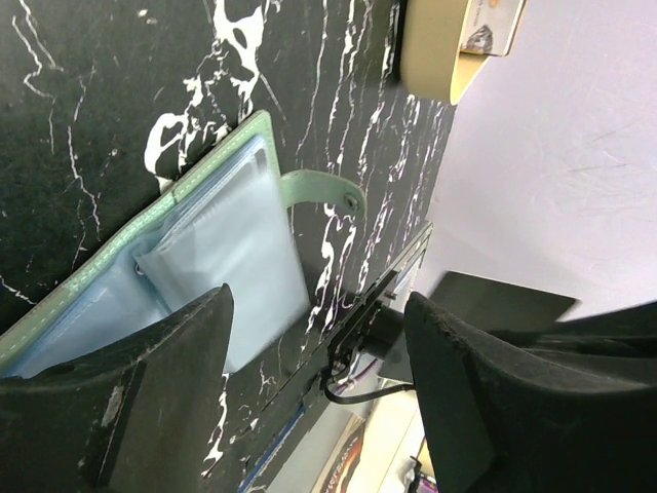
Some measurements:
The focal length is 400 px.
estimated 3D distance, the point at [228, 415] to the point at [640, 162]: 0.601 metres.
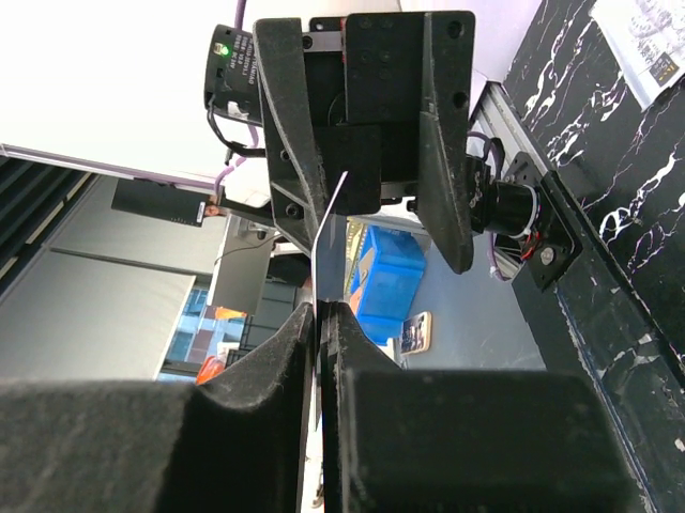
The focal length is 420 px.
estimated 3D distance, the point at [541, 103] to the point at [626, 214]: 0.236 metres.
